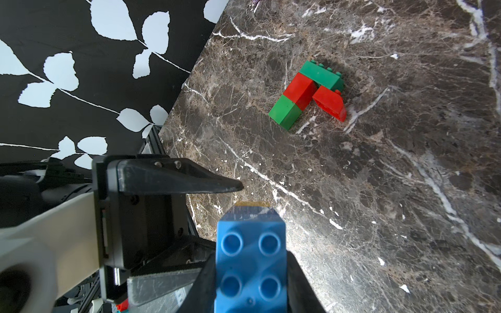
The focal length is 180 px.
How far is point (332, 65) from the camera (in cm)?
28.0
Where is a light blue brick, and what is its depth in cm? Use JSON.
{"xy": [251, 252], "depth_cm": 7.9}
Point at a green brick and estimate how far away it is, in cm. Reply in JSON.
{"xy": [286, 112], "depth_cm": 28.0}
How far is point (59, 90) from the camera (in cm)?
46.5
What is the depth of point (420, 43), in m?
0.22
